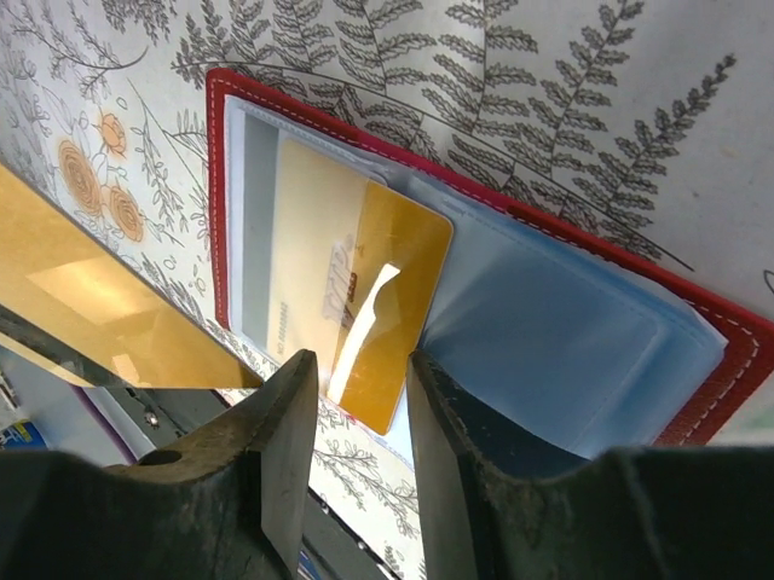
The remaining forward travel before the fingers are even with the gold card at pixel 360,241 is 21 mm.
Centering the tool tip on the dark red card holder at pixel 756,349 calls for a sideways translation of 74 mm to the right.
